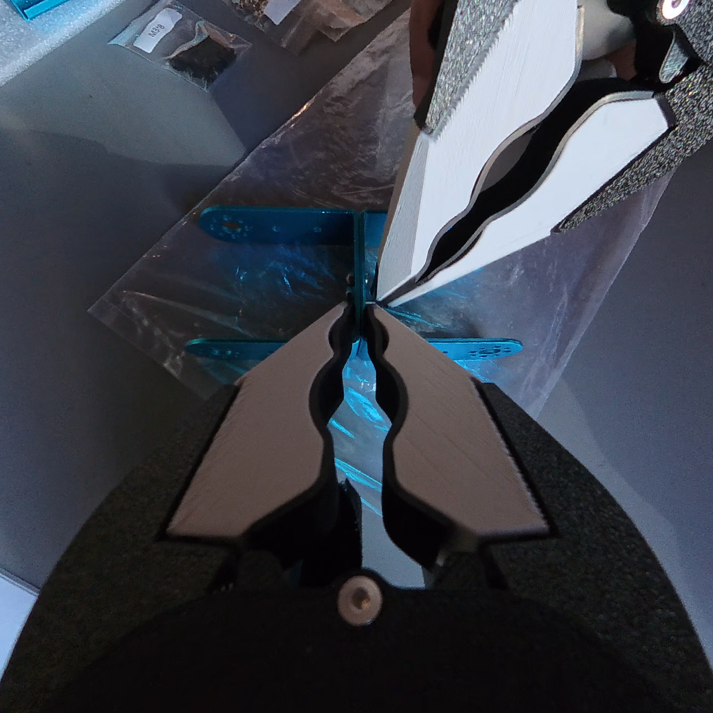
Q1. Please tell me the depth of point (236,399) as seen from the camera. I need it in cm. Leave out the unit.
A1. 9.1

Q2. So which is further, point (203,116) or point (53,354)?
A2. point (203,116)

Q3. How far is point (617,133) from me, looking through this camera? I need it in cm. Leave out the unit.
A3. 11.0

